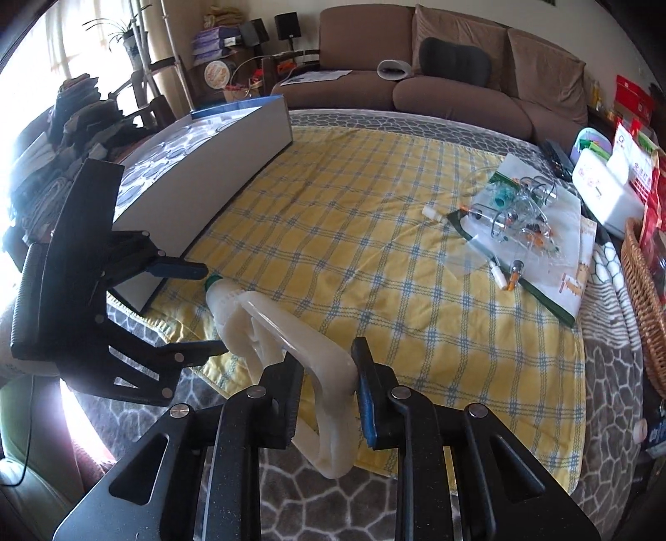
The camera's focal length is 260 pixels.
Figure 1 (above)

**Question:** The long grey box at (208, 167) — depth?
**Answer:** 28.6 cm.

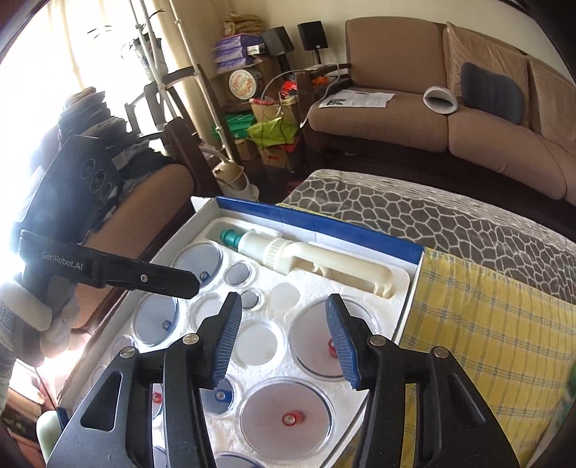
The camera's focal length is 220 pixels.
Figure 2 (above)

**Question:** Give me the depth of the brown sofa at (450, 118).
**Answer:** 60.0 cm.

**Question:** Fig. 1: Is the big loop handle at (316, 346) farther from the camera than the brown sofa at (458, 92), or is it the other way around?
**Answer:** The brown sofa.

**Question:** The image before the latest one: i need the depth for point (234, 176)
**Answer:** 33.9 cm.

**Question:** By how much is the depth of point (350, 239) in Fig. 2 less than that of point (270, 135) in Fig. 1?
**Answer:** 18.0 cm.

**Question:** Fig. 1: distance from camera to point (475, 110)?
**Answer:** 75.6 cm.

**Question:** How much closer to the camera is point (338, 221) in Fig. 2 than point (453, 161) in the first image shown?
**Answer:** 16.0 cm.

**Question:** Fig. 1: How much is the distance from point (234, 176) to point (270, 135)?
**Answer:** 11.3 cm.

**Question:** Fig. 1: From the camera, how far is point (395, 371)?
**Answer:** 17.9 cm.

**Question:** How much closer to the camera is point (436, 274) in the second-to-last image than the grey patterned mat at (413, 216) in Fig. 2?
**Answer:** 9.1 cm.

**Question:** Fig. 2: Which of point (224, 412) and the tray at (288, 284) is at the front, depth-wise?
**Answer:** Point (224, 412).

